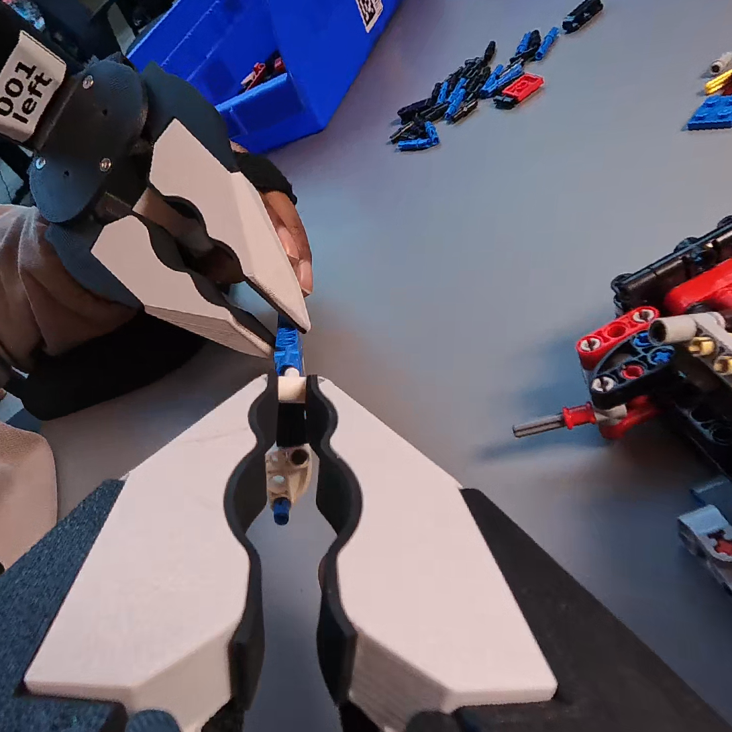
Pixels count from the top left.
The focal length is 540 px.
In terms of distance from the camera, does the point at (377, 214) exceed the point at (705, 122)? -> yes
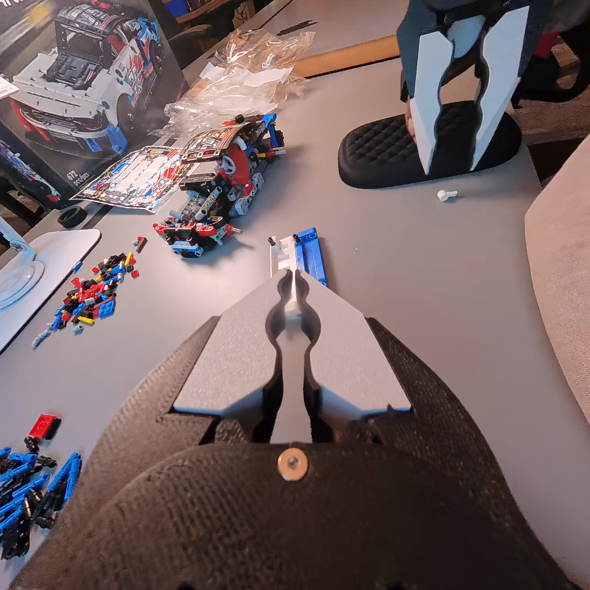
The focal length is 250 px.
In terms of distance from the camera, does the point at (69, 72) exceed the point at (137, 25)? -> no
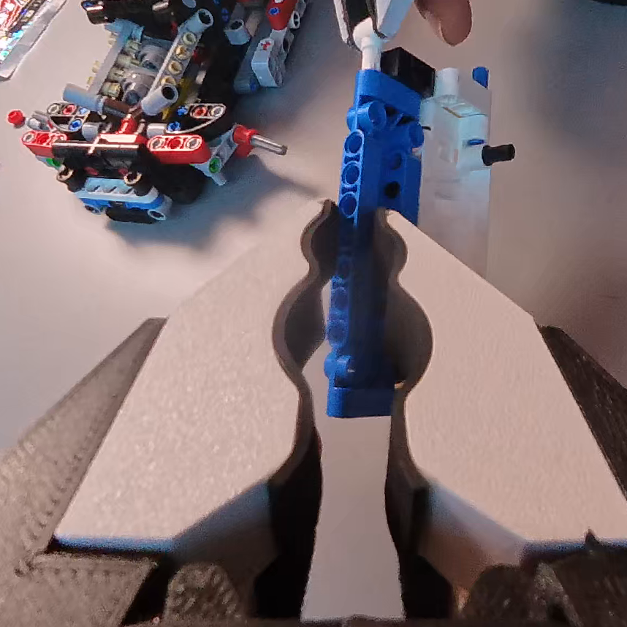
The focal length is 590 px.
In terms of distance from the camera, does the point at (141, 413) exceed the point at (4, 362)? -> no
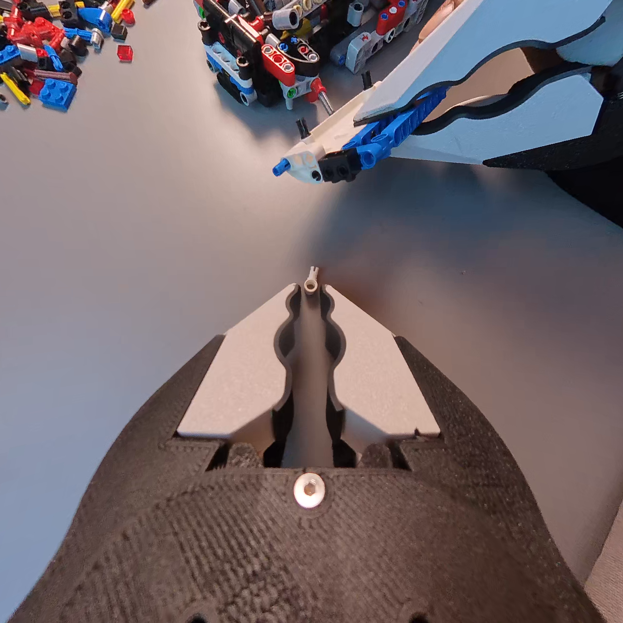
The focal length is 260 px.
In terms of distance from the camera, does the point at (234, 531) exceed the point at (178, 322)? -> no
